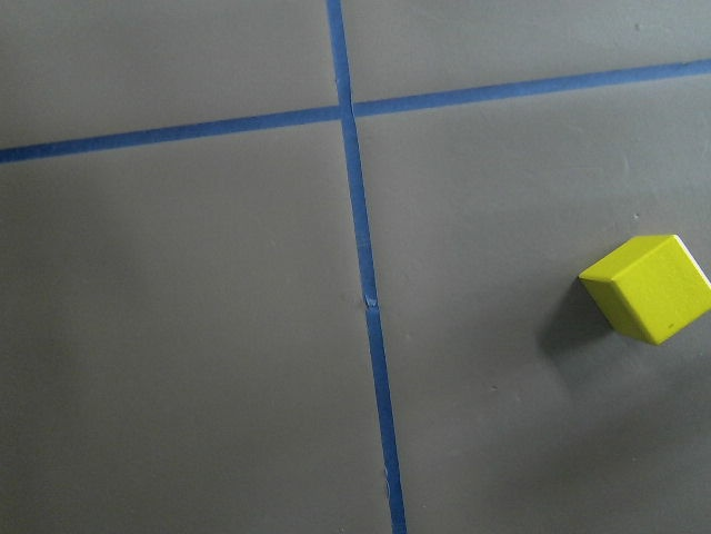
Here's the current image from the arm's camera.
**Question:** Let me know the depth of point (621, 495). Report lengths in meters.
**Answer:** 0.357m

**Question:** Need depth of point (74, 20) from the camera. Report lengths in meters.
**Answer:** 0.349m

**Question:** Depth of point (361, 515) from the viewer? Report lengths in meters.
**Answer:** 0.356m

